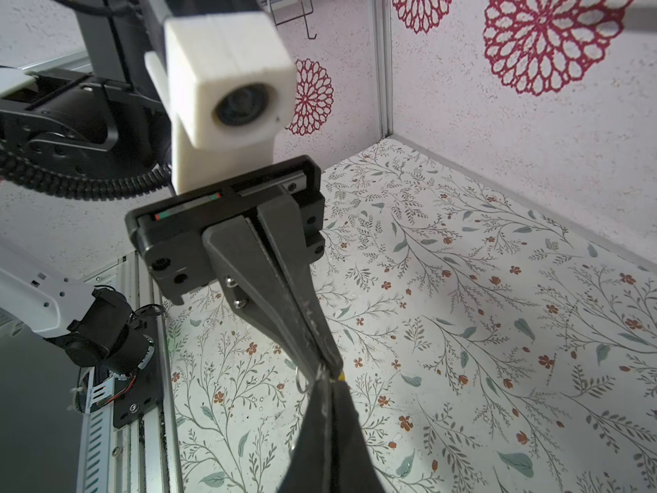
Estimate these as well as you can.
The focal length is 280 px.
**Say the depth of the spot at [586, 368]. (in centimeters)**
34.7 centimeters

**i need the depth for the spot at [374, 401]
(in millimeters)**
372 millimeters

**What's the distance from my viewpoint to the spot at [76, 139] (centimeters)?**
16.9 centimeters

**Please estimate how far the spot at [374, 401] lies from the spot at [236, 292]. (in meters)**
0.305 meters

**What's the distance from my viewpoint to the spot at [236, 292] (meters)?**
0.146 meters

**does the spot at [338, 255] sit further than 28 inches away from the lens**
No

